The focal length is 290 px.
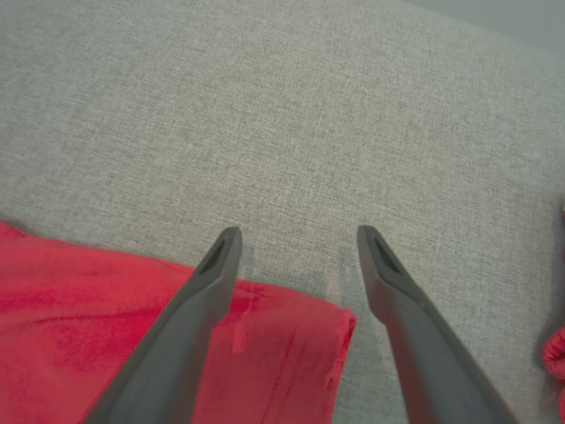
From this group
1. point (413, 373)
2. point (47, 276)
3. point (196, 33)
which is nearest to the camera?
point (413, 373)

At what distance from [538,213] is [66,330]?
245mm

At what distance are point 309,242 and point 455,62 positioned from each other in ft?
0.532

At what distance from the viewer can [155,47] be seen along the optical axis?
0.165 metres

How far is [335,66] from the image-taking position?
0.175 m

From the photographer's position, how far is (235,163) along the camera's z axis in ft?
0.490

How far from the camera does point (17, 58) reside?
0.156 meters

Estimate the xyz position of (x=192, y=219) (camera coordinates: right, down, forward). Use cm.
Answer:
(-4.4, 0.4, 14.0)

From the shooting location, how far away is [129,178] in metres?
0.143

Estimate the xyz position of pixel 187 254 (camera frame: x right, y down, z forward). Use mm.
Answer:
(-44, 20, 136)

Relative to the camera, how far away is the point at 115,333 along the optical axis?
0.122 metres

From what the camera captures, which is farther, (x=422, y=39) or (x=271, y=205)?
(x=422, y=39)

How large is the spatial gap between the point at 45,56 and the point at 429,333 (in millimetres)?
223

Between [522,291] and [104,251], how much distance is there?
0.675 feet

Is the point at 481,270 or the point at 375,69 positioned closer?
the point at 481,270

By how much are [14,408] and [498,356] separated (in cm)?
21.8

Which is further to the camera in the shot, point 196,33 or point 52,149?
point 196,33

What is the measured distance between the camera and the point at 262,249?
0.140 metres

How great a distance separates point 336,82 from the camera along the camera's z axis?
0.171m

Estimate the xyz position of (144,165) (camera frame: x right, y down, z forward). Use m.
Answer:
(-0.069, -0.024, 0.145)

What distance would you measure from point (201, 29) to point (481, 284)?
21.3cm

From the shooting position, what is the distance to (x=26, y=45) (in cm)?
15.9

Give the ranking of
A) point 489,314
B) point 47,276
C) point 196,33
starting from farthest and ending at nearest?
point 196,33
point 489,314
point 47,276
